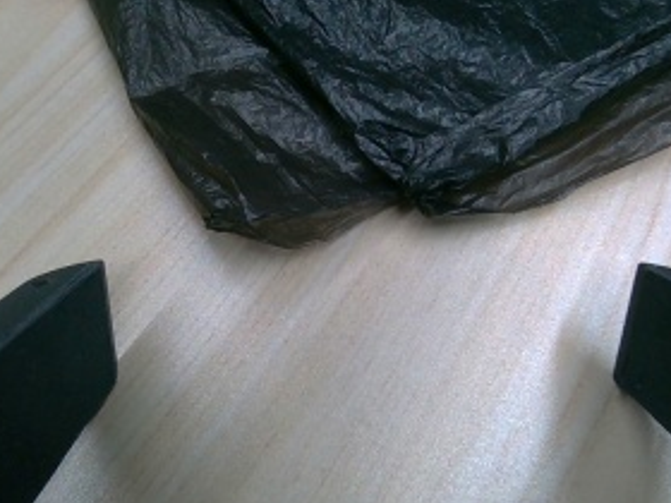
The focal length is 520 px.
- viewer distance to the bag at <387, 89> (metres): 0.105
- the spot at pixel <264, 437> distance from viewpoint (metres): 0.092
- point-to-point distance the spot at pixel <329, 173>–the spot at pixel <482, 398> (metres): 0.050
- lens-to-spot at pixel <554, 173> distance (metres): 0.110
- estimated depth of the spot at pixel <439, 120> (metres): 0.103
